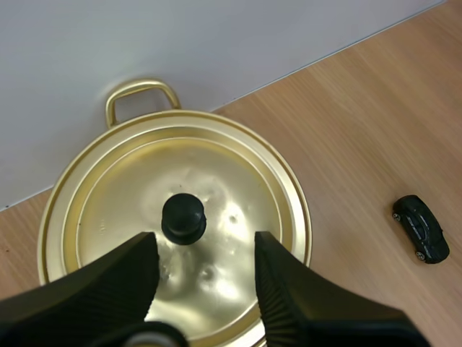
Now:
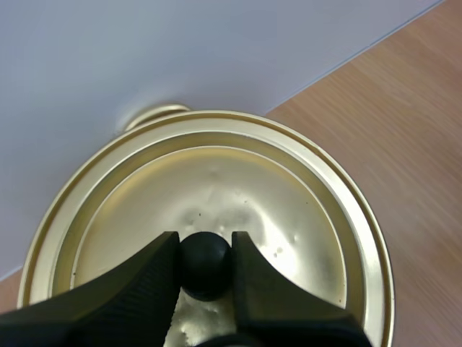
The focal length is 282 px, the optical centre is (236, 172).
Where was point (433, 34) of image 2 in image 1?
[374, 56]
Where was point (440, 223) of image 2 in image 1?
[362, 207]
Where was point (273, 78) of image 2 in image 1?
[240, 72]
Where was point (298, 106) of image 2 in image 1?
[259, 100]
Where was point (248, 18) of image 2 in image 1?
[226, 18]
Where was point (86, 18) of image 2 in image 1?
out of view
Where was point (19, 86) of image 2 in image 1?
[25, 43]
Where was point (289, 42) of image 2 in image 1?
[257, 43]
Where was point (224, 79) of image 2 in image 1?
[199, 67]
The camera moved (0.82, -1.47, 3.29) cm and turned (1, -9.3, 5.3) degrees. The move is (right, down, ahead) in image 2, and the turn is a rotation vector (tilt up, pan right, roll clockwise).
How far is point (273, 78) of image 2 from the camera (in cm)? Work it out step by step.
Same point in image 1: (240, 72)
Lens distortion: small
With the camera's turn undone = (240, 72) rotated by (-1, 9.3, -5.3) degrees = (277, 74)
Disparity in x = 277 − 273 = 4 px, too small to triangulate
Estimated depth ≈ 23.9 cm
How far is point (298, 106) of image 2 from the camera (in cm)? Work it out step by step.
Same point in image 1: (259, 100)
Lens distortion: small
With the camera's turn undone = (259, 100) rotated by (-1, 9.3, -5.3) degrees = (299, 99)
Disparity in y = 99 − 106 = -7 px, too small to triangulate
Estimated depth ≈ 28.1 cm
